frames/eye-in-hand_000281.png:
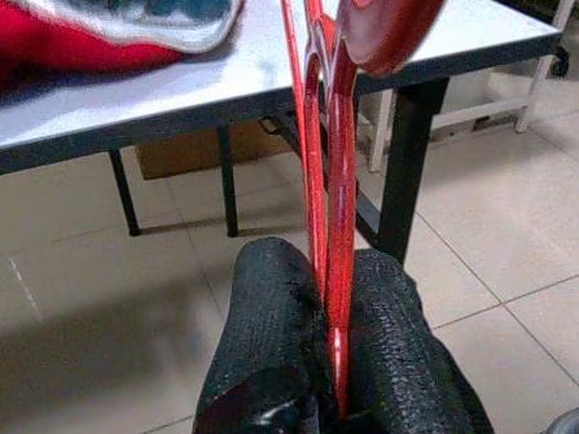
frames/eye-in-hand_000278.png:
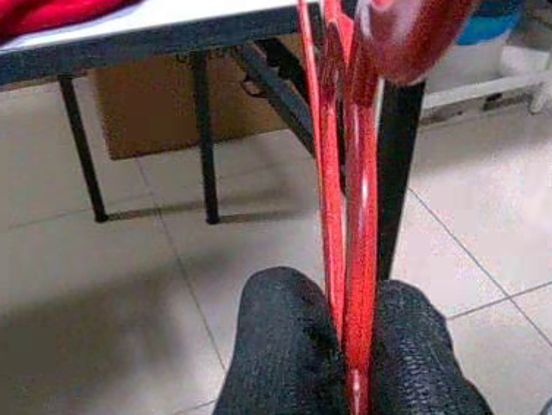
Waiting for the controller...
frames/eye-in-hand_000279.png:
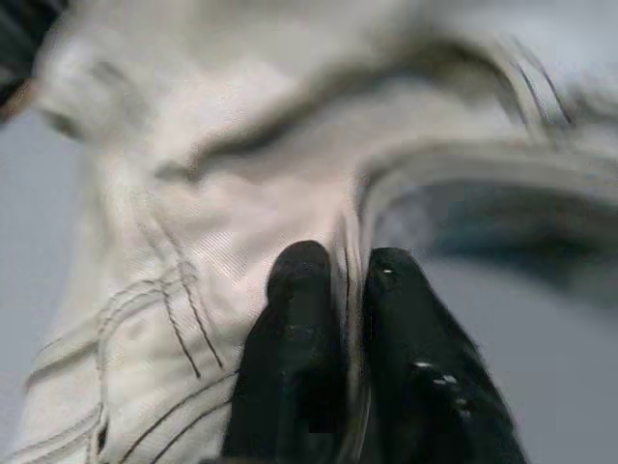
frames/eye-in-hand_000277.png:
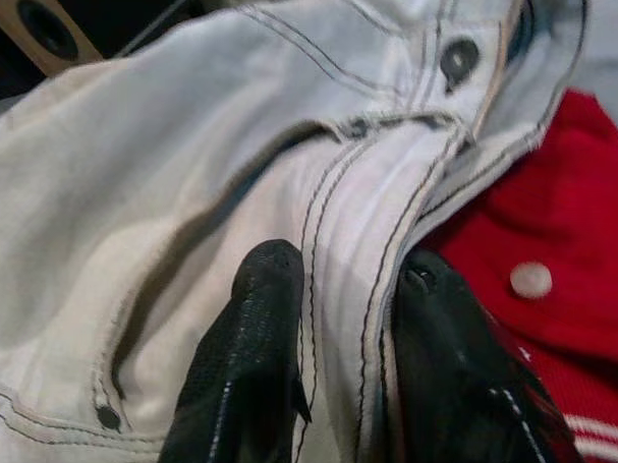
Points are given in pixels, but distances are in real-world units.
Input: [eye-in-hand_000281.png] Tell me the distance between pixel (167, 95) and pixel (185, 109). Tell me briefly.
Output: The distance is about 0.015m.
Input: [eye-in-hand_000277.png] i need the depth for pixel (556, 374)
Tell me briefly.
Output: I'd estimate 0.092m.
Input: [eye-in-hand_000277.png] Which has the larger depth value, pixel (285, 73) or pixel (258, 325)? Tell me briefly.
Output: Pixel (285, 73), it's more distant.
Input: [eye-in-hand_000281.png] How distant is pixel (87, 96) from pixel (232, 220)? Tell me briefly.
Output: That's roughly 0.869m.
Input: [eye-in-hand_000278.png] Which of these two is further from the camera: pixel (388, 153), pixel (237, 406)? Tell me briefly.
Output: Pixel (388, 153), by depth.
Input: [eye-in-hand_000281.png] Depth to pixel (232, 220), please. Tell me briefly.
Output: Estimated at 1.139m.
